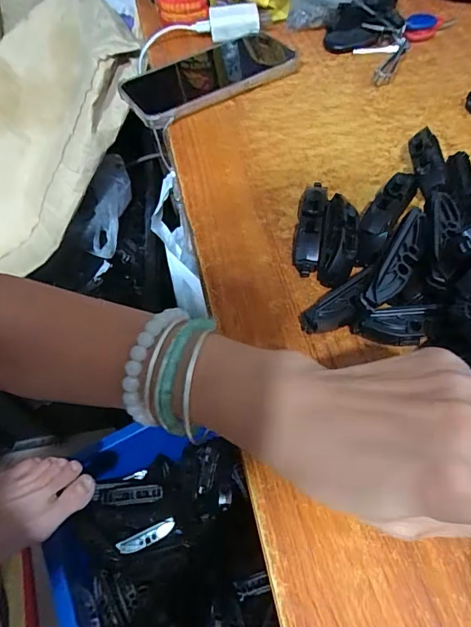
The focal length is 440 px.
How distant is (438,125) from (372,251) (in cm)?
17.4

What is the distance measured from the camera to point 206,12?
50.4cm

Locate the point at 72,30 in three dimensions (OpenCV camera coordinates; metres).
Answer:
(-0.247, -0.435, 0.718)

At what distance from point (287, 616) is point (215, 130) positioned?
371mm

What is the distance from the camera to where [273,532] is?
0.667ft

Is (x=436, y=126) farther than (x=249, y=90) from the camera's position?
No

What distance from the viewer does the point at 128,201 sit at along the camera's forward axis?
839 millimetres

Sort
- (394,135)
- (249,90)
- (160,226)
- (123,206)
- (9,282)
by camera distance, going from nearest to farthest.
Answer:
(9,282)
(394,135)
(249,90)
(160,226)
(123,206)

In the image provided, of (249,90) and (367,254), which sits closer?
(367,254)

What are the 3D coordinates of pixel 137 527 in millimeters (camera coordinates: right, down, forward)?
(-121, 269, 555)

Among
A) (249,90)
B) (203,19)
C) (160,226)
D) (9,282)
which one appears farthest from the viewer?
(160,226)

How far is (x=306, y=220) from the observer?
0.302 metres

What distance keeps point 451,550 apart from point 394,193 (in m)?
0.223

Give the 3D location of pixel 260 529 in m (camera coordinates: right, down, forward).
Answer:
(0.012, 0.103, 0.205)

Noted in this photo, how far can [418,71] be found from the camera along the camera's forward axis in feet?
1.386

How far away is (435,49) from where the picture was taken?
1.461 feet

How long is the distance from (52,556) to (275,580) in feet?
1.433

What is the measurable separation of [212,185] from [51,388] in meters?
0.198

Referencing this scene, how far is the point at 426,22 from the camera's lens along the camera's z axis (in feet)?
1.496

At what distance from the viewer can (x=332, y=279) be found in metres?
0.271

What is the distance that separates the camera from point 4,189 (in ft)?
2.491

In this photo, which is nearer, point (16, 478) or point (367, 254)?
point (367, 254)

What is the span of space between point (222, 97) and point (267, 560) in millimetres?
392
